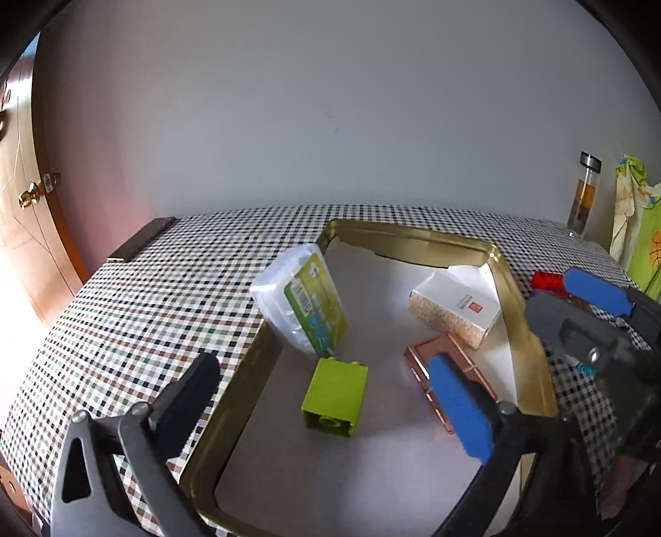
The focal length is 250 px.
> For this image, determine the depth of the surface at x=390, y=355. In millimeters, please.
186 millimeters
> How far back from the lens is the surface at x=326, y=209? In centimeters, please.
43.9 centimeters
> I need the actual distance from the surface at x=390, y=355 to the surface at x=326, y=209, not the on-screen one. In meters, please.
0.319 meters
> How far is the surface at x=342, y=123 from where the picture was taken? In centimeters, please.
37.6 centimeters
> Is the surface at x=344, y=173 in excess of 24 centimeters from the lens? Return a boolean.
true
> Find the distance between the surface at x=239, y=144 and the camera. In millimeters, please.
403 millimeters
